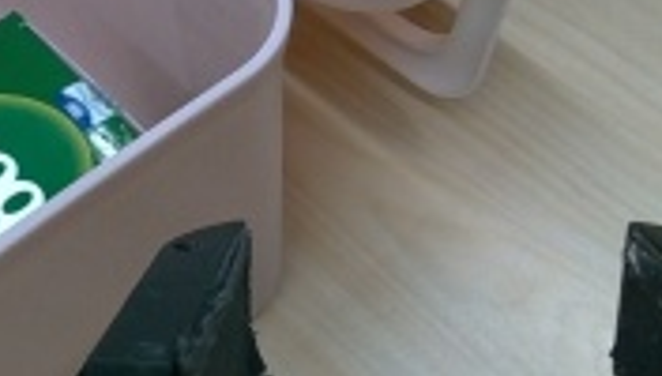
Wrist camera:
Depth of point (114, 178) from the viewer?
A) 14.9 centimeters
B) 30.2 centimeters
A) 14.9 centimeters

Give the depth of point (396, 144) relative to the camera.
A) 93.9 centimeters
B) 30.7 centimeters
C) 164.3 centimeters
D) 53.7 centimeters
B) 30.7 centimeters

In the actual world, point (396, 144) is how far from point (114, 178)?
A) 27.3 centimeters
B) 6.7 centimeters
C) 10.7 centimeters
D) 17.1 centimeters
D) 17.1 centimeters

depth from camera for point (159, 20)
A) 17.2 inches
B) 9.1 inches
B) 9.1 inches

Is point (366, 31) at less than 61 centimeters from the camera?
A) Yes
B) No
A) Yes

